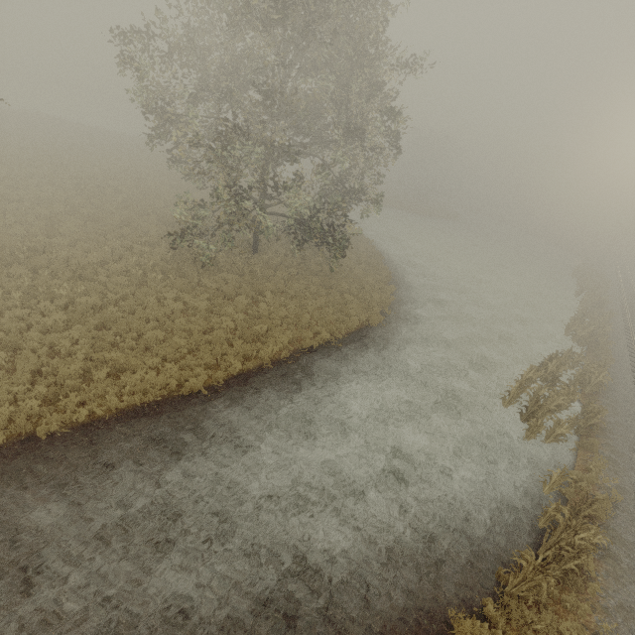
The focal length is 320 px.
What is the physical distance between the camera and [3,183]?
20.2 m

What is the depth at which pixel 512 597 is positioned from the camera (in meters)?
8.15

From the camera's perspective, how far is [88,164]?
28016 millimetres

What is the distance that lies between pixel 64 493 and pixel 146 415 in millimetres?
2659

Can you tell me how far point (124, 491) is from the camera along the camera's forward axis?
8.14 metres

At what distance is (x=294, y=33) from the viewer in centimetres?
1241

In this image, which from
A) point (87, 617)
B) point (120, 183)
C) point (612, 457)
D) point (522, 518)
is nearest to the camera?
point (87, 617)

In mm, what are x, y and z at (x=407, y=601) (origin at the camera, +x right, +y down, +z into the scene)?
(2175, 6886, 7691)

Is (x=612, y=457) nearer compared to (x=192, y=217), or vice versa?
(x=612, y=457)

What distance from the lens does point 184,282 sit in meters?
15.8

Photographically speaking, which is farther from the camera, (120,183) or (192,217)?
(120,183)

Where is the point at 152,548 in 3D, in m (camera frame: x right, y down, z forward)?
(-3.82, 5.34, 7.34)

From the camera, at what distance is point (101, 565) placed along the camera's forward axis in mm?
6875

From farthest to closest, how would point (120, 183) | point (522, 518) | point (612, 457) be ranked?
point (120, 183)
point (612, 457)
point (522, 518)

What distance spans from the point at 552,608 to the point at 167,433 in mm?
11420

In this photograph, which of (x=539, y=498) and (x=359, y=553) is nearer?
(x=359, y=553)

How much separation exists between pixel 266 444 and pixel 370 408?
4.66m

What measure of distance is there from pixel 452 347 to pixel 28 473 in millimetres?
18856

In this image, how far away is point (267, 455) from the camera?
10008 millimetres

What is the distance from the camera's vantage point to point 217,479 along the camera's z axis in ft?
29.6

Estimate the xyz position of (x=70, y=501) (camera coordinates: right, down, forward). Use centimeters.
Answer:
(-595, 444, 766)

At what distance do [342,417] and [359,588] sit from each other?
5.24 metres
